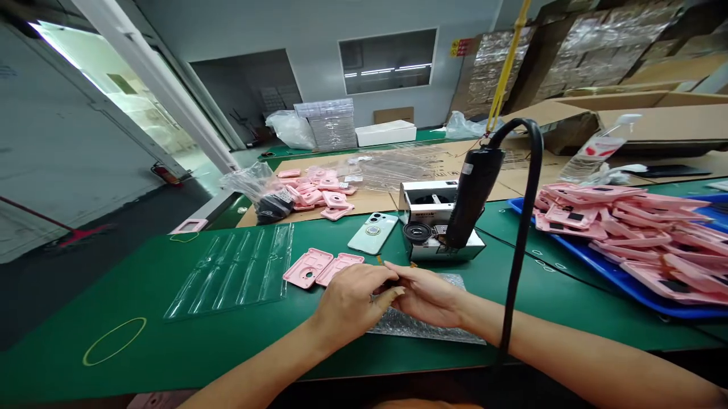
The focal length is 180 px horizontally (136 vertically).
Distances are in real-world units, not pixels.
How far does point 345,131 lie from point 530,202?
1.17 metres

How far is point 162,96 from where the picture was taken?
57.0 cm

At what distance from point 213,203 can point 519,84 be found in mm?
5808

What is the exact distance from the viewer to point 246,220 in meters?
0.59

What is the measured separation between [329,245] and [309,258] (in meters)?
0.06

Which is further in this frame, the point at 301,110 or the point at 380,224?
the point at 301,110

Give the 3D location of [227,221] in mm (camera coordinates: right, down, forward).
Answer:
(-505, 71, 684)

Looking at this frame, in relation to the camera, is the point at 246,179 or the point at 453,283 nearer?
the point at 453,283

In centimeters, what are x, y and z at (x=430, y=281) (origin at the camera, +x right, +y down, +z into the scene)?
(9.5, 12.8, 23.0)

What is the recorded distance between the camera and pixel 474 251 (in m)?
0.34

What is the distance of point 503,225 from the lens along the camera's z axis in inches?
17.42

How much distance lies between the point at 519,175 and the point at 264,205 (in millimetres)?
895

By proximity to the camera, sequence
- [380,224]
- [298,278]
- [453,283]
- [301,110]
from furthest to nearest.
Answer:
[301,110], [380,224], [298,278], [453,283]

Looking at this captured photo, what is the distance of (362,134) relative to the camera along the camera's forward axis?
1.13 metres

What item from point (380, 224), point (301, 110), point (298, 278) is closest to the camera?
point (298, 278)

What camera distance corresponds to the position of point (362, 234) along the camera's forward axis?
454 mm

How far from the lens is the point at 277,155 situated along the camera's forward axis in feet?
4.31

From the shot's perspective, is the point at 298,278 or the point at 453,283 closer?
the point at 453,283

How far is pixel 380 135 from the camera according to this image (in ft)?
3.69

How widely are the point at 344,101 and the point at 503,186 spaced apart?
37.88 inches

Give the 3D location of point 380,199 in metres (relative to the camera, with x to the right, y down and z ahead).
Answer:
(0.078, -0.036, 0.590)

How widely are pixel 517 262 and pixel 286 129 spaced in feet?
4.68

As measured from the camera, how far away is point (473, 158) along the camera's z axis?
0.680 ft
